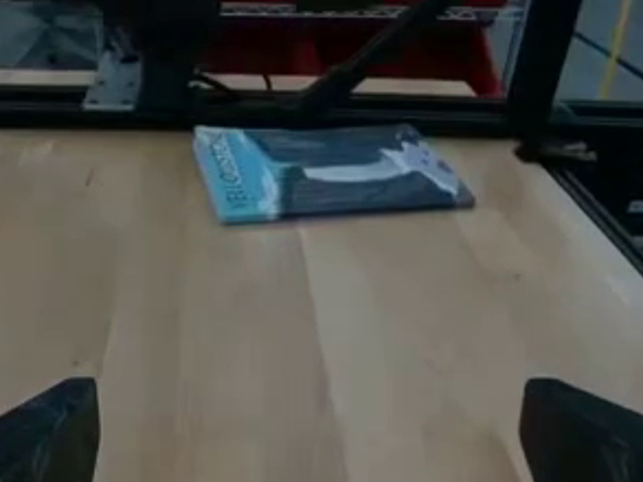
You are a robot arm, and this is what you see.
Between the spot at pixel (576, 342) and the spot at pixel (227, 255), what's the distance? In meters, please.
approx 0.234 m

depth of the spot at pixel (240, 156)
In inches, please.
Estimated at 24.6 in.

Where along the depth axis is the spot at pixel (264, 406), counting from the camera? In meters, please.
It's about 0.372 m away.

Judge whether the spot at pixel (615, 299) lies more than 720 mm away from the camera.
No

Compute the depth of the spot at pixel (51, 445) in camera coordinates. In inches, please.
Approximately 3.3 in.

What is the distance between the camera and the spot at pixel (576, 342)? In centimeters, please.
I'd say 45.2 cm.

